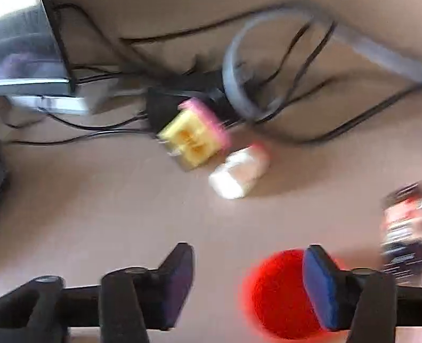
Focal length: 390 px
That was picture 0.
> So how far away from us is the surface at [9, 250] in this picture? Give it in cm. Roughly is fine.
Depth: 33 cm.
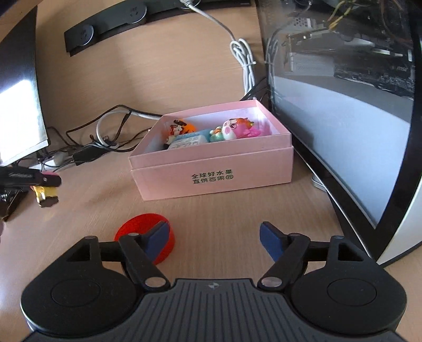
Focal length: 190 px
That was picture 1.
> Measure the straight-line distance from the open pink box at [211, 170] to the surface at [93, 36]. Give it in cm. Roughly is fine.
It comes to 45 cm.
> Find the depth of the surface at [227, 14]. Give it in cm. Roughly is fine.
Close to 33 cm.
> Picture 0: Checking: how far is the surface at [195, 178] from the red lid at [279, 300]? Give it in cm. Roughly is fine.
approx 13 cm
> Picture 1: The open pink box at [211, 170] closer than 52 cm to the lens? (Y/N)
Y.
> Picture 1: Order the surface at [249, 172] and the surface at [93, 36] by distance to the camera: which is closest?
Going with the surface at [249, 172].
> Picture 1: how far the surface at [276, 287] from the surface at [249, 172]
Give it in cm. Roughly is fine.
My estimate is 18 cm.
